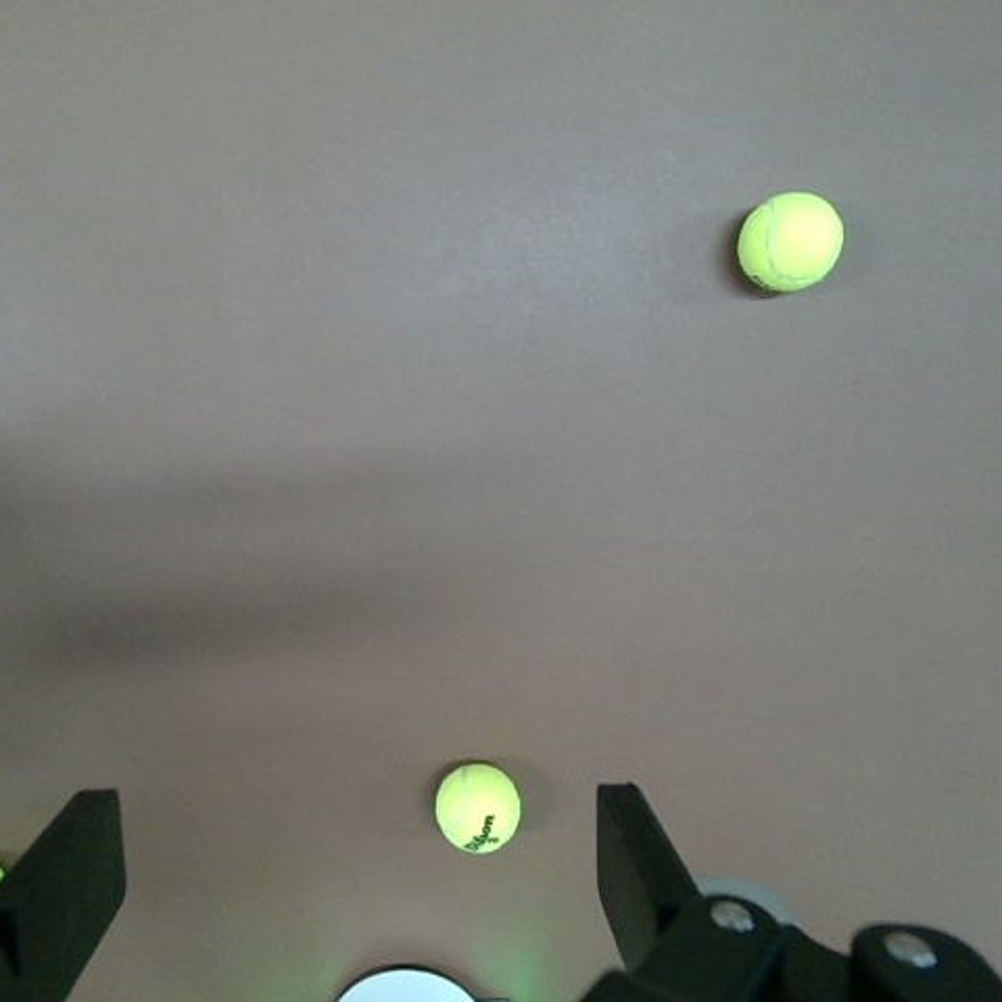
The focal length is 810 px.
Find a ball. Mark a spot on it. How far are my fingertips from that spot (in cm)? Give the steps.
Where the fingertips would meet: at (361, 798), depth ≈ 16.4 cm
Ball: at (792, 239), depth ≈ 53.8 cm
Ahead = object depth − fingertip depth = 53.8 − 16.4 = 37.4 cm
Right of the fingertips ≈ 26.4 cm
Down from the fingertips ≈ -23.8 cm
Straight-line distance = √(ahead² + right² + down²) = √(37.4² + 26.4² + (-23.8)²) = 51.6 cm
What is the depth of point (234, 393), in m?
0.625
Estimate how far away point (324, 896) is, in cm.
71.1
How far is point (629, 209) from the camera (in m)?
0.590
